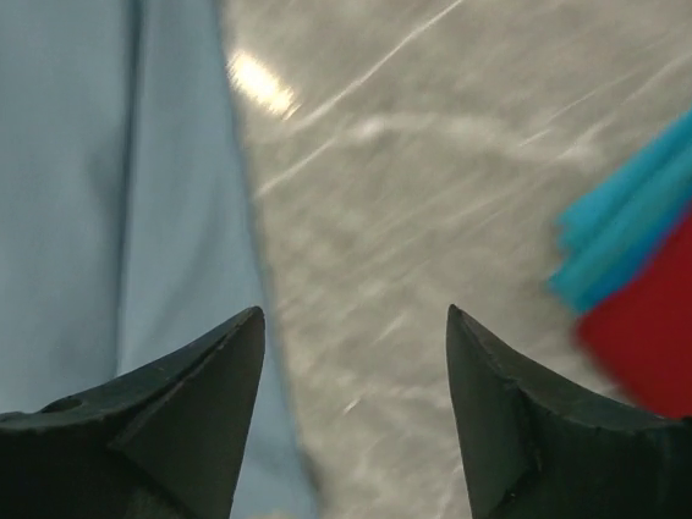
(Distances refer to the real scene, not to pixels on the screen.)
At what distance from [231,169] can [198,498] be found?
0.792 feet

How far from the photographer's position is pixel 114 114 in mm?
305

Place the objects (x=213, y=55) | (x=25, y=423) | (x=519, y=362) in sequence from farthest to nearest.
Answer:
(x=213, y=55) → (x=519, y=362) → (x=25, y=423)

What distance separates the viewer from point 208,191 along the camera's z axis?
311mm

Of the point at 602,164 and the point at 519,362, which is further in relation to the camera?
the point at 602,164

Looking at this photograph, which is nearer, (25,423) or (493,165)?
(25,423)

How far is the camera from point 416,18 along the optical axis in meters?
0.293

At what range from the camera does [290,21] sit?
29.5 cm

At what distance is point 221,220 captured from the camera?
313 millimetres

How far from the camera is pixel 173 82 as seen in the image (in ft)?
0.988

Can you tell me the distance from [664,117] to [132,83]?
339 mm

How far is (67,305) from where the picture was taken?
323mm

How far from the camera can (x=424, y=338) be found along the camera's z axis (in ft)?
1.060

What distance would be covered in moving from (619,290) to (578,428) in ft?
0.792

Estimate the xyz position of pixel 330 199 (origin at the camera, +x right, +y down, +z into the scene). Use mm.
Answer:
(-10, -38, 310)

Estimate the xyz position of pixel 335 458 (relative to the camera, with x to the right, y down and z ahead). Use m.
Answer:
(-0.007, 0.140, 0.337)

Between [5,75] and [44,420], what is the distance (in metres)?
0.321

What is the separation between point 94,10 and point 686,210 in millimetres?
375

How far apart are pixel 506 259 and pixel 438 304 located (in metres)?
0.054

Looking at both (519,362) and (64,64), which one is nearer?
(519,362)

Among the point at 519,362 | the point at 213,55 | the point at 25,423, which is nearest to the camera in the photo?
the point at 25,423

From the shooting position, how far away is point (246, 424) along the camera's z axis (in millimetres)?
128

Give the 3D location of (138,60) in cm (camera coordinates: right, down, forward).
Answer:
(-12.8, -12.3, 30.0)
